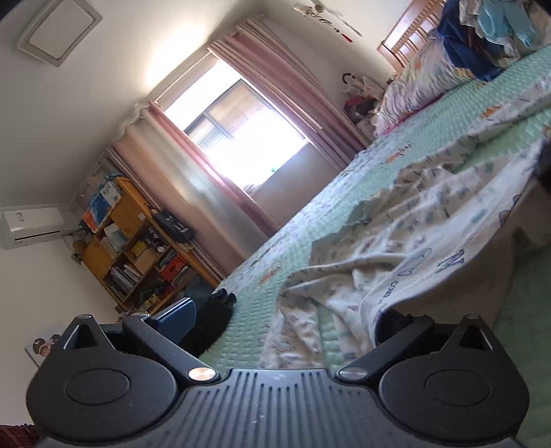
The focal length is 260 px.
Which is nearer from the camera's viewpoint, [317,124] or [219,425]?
[219,425]

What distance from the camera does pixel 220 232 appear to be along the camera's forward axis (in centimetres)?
239.3

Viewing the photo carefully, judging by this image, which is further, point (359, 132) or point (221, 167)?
point (221, 167)

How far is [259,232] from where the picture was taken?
8.114 ft

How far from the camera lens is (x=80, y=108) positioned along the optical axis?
1.58 metres

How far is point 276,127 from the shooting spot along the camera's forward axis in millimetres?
2663

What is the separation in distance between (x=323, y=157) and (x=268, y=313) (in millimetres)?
2260

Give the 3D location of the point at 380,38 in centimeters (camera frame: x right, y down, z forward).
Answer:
(81.4, -161.2, 150.5)

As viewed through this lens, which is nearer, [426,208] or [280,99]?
[426,208]

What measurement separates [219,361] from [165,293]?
2025mm

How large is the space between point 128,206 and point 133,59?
1436mm

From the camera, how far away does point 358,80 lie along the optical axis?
2.19 meters

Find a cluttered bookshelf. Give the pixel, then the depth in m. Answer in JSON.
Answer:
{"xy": [138, 248], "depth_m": 2.280}

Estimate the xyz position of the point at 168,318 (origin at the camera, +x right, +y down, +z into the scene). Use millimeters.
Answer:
(-50, 37, 105)

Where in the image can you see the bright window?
[241, 138]

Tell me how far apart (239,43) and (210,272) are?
2.52 metres

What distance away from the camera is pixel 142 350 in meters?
0.07

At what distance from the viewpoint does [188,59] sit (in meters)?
2.30

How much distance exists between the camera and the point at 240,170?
2.67 metres
